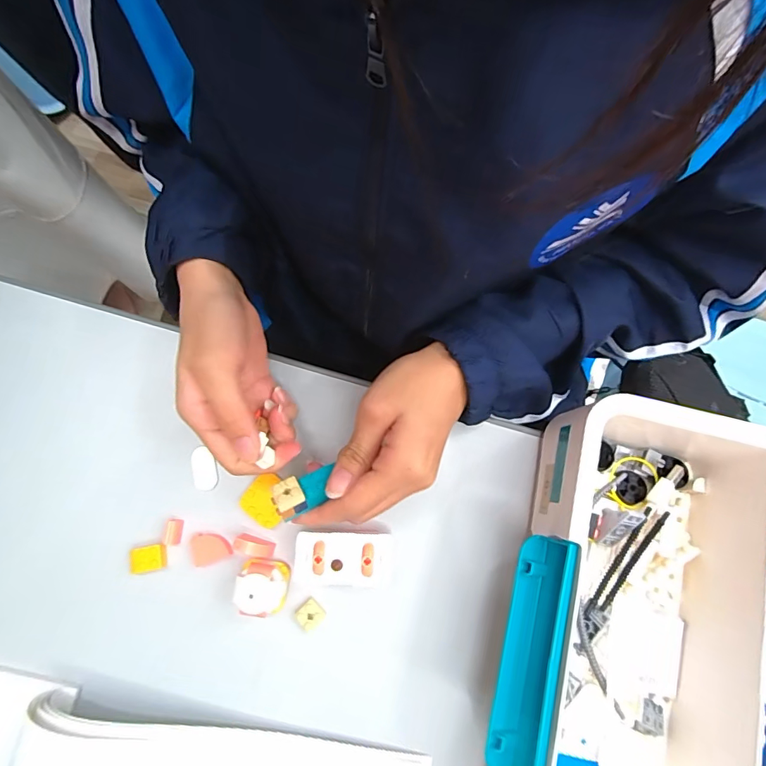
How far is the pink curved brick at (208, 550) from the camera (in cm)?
30.1
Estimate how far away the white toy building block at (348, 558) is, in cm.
29.0
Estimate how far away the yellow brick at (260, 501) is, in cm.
30.7
